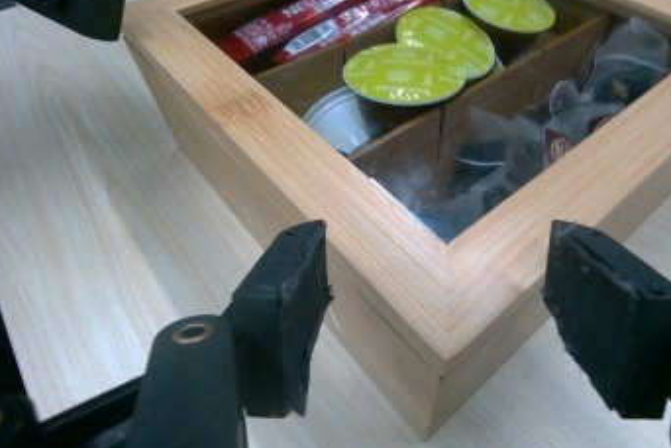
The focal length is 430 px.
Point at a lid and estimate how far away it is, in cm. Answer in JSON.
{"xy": [436, 28], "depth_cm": 22.1}
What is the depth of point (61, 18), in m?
0.172
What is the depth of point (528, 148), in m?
0.167
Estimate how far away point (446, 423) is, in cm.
17.1
